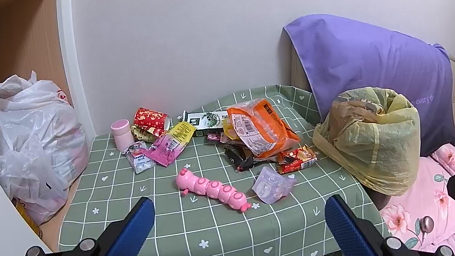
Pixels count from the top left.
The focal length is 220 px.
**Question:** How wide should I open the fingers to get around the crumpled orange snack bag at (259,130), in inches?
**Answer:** 5.4 in.

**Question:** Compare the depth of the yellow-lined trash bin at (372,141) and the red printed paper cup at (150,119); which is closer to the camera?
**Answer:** The yellow-lined trash bin.

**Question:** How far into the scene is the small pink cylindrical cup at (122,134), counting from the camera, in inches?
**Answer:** 18.9 in.

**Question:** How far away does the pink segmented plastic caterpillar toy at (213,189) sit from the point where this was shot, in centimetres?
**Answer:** 36.3 cm.

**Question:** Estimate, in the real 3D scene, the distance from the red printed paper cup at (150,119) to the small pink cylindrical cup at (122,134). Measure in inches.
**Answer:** 3.3 in.

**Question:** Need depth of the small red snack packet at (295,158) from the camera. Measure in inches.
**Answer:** 16.8 in.

